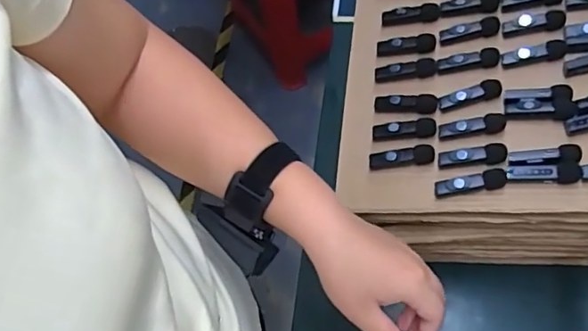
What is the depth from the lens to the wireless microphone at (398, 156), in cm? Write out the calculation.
Edges: (368, 161), (435, 153)
True size parallel to the image plane ≈ 6.7 cm
Size in pixels = √((435 - 368)² + (161 - 153)²) = 67 px
Focal length ≈ 520 px
Distance from the camera = focal length · true size / size in pixels = 520 · 6.7 / 67 = 52.0 cm
